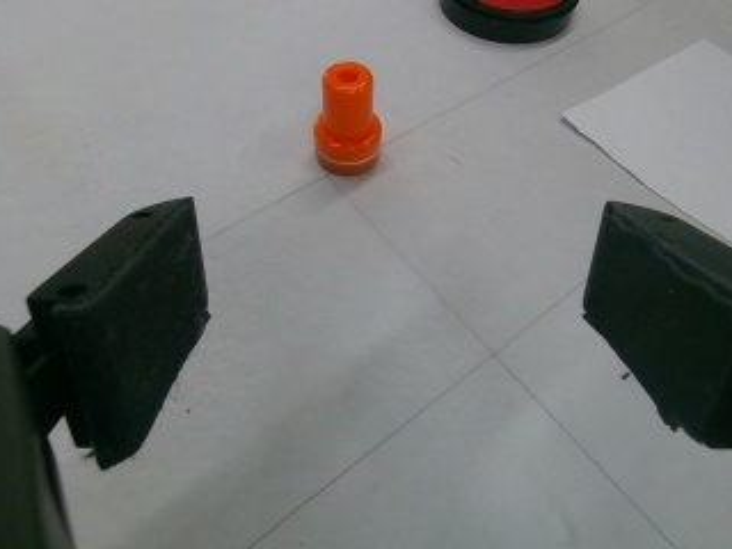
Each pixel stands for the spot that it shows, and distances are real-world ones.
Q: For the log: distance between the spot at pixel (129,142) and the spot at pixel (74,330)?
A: 15.3 centimeters
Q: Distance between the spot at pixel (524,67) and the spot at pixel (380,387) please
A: 16.9 centimeters
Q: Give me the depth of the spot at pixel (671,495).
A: 13.5 centimeters
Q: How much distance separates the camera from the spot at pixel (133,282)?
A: 7.6 centimeters
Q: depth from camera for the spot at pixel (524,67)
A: 23.0 centimeters
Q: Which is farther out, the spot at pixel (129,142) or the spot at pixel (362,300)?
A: The spot at pixel (129,142)
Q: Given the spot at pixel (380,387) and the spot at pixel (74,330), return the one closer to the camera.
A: The spot at pixel (74,330)
